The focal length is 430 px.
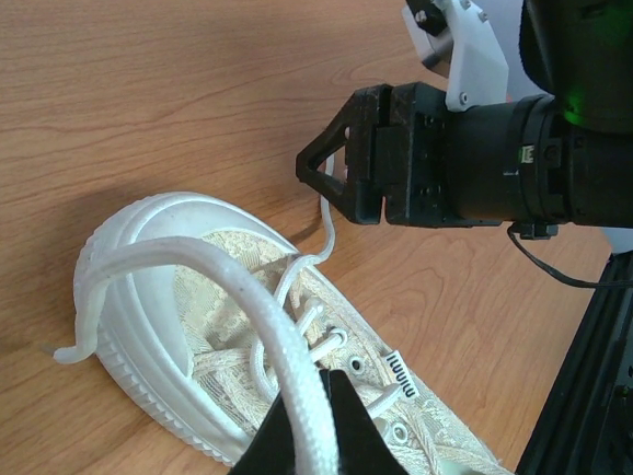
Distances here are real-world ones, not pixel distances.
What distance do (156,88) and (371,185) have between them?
14.6cm

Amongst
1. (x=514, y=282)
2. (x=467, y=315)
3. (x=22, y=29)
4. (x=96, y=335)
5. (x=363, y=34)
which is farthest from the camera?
(x=363, y=34)

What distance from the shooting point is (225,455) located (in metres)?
0.172

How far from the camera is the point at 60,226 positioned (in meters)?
0.194

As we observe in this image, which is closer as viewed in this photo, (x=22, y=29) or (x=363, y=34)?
(x=22, y=29)

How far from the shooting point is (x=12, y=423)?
157 millimetres

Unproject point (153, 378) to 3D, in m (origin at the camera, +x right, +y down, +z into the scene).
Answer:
(-0.058, 0.050, 0.151)

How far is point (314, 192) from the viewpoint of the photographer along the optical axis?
0.294m

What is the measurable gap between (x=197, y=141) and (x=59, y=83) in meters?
0.075

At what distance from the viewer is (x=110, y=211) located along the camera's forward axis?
0.687 feet

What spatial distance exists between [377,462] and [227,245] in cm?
13.7

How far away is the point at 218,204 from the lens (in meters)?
0.187

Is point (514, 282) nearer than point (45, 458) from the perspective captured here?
No

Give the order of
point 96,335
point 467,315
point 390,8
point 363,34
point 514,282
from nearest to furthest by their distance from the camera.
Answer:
point 96,335 → point 467,315 → point 514,282 → point 363,34 → point 390,8

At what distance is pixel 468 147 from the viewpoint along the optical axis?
0.193 metres

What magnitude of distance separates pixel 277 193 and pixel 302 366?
0.216m

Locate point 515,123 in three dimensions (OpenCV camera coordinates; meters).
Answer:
(0.083, -0.048, 0.179)

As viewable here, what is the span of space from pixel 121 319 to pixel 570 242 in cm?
50.1

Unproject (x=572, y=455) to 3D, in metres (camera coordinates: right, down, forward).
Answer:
(0.201, 0.172, 0.332)

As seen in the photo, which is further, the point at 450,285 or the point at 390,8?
the point at 390,8

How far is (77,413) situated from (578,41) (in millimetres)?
216

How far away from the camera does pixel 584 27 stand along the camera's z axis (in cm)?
11.6

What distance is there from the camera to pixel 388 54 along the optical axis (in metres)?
0.432
